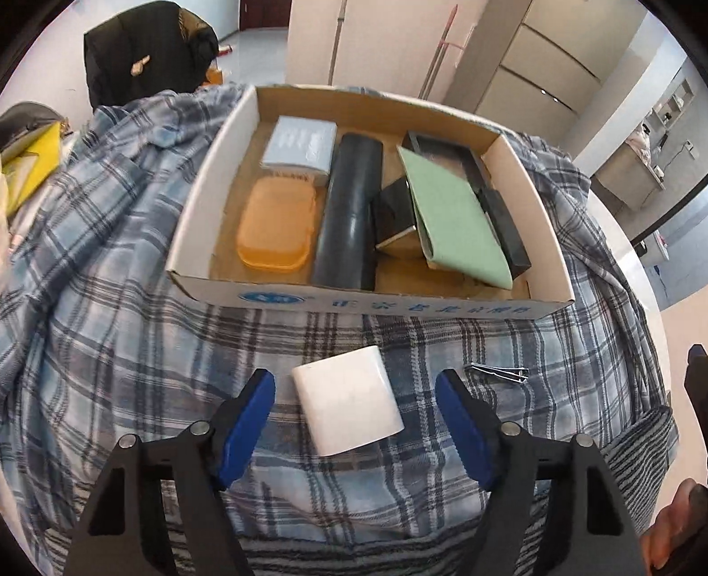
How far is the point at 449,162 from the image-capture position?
218 millimetres

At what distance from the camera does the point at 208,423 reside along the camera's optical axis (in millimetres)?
70

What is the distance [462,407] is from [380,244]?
107mm

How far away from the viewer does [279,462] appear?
10.7 centimetres

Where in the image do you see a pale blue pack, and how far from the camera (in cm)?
(300,144), 17.6 cm

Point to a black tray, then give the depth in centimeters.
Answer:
[445, 146], 21.8 centimeters

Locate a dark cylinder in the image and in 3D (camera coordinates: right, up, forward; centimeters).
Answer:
(351,209), at (-0.1, 5.0, 16.8)

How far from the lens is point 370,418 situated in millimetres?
108

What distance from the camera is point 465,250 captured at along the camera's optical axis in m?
0.14

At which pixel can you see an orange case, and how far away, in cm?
(277, 227), 14.6 cm

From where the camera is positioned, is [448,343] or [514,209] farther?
[514,209]

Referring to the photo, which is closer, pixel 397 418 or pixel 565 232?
pixel 397 418

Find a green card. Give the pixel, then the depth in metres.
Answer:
[450, 209], 0.150 metres

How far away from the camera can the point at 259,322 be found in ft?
0.47

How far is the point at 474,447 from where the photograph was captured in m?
0.07

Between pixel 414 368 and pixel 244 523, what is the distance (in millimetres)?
126

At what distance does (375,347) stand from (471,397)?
1.99 inches

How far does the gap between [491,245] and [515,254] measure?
0.02 metres

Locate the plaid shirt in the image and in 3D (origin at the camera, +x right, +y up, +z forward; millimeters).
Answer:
[132, 339], at (-117, -25, 109)

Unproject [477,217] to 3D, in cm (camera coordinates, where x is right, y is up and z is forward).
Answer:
(8.1, 4.7, 16.5)

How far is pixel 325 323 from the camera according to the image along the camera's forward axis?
14.8cm

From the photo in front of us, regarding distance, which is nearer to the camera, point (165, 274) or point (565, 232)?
point (165, 274)

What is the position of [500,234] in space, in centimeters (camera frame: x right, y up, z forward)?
(9.6, 3.6, 16.1)
